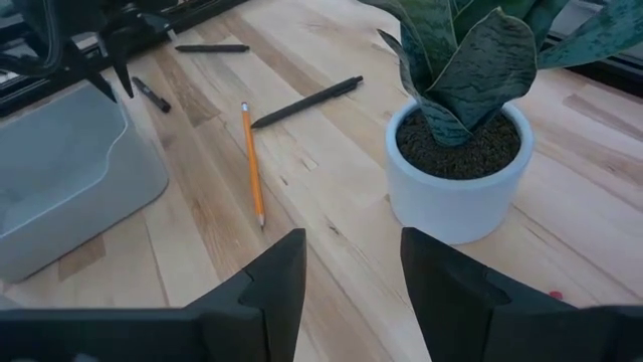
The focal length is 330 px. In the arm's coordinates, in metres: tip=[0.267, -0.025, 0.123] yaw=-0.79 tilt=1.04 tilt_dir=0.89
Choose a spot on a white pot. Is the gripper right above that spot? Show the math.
White pot: pixel (457, 176)
Going straight down, the gripper lands at: (378, 340)
Gap right in the image ≈ 0.062 m
Gap up in the image ≈ 0.078 m
Image right, in the arm's axes = (cos(yaw), sin(yaw)) = (cos(-0.79), sin(-0.79)) = (0.704, -0.710)
Image up, in the arm's axes = (-sin(yaw), cos(yaw)) = (0.710, 0.704)
Move = gap right × image right + gap up × image up = 0.062 × (0.704, -0.710) + 0.078 × (0.710, 0.704) = (0.099, 0.011) m
Goal = tip + move = (0.267, -0.025) + (0.099, 0.011) = (0.366, -0.014) m
Distance to move = √(0.099² + 0.011²) = 0.100 m
Lined up (within 0.02 m)? 0.100 ≥ 0.02, so no
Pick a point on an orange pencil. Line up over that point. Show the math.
Orange pencil: pixel (251, 160)
Going straight down, the gripper lands at: (378, 340)
Gap right in the image ≈ -0.115 m
Gap up in the image ≈ 0.182 m
Image right, in the arm's axes = (cos(yaw), sin(yaw)) = (cos(-0.79), sin(-0.79)) = (0.704, -0.710)
Image up, in the arm's axes = (-sin(yaw), cos(yaw)) = (0.710, 0.704)
Move = gap right × image right + gap up × image up = -0.115 × (0.704, -0.710) + 0.182 × (0.710, 0.704) = (0.048, 0.210) m
Goal = tip + move = (0.267, -0.025) + (0.048, 0.210) = (0.315, 0.185) m
Distance to move = √(0.048² + 0.210²) = 0.215 m
Lined up already (within 0.02 m)? 0.215 ≥ 0.02, so no
